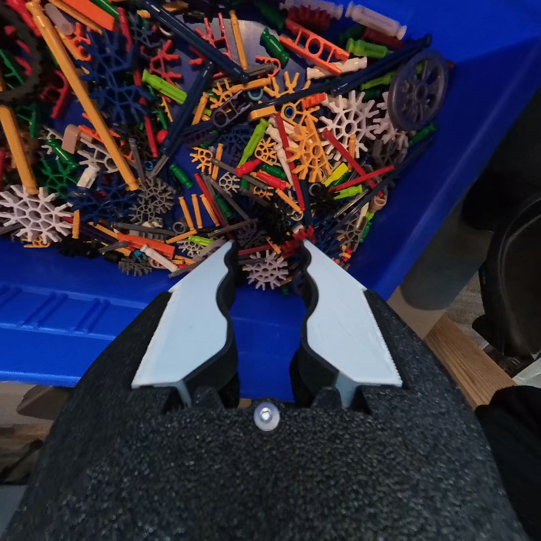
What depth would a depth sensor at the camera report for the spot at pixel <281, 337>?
about 170 mm

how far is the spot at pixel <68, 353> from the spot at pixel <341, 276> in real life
about 141 mm

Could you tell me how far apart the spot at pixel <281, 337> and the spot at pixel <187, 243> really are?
about 102 mm

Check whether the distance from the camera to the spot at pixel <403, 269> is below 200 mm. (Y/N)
Y

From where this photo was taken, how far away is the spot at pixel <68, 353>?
about 120 mm

